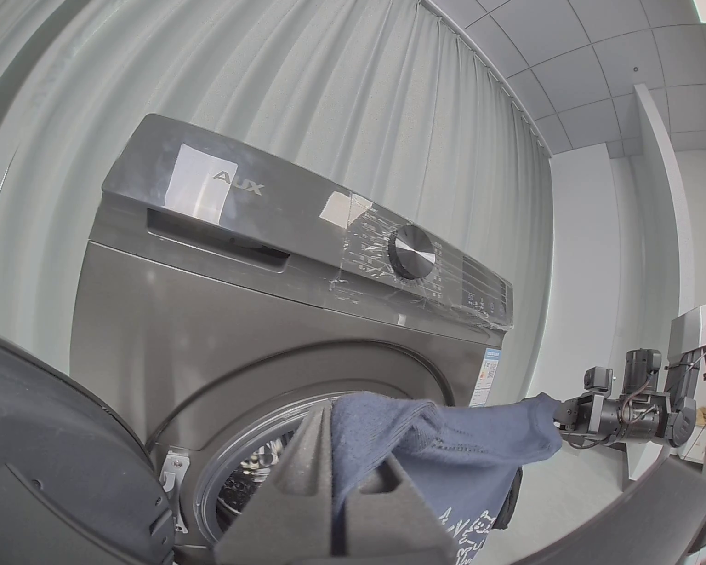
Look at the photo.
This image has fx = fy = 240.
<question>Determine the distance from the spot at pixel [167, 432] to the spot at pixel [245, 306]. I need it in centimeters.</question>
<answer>The distance separating the spot at pixel [167, 432] and the spot at pixel [245, 306] is roughly 15.1 cm.</answer>
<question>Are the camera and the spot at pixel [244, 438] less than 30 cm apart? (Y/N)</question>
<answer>Y</answer>
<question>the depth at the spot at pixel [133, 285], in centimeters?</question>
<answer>From the viewpoint of this photo, the spot at pixel [133, 285] is 14.2 cm away.</answer>
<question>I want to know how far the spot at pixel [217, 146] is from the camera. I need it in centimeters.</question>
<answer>In camera coordinates, the spot at pixel [217, 146] has a depth of 16.8 cm.</answer>
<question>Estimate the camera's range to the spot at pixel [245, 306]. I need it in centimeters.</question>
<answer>The camera depth at the spot at pixel [245, 306] is 18.9 cm.</answer>
